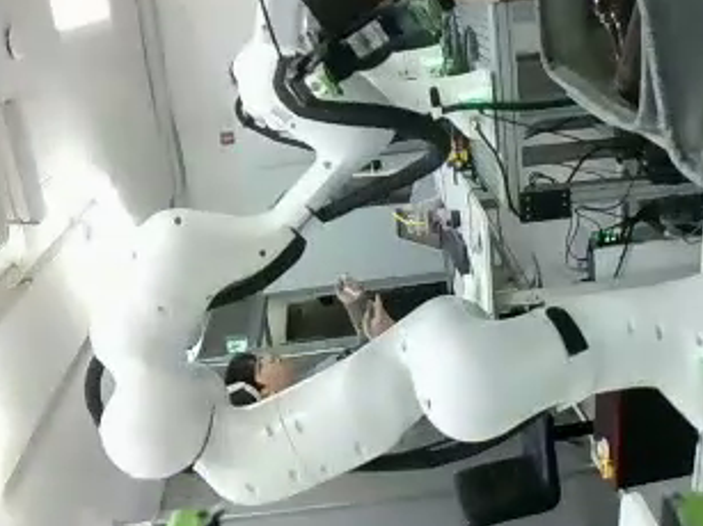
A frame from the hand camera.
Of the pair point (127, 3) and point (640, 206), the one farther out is point (127, 3).
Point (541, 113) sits 2.14 meters from the camera.
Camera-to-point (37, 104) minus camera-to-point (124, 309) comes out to 2.66 meters.
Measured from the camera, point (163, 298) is 0.83 meters away.
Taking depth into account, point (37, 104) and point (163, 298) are 3.02 meters apart.
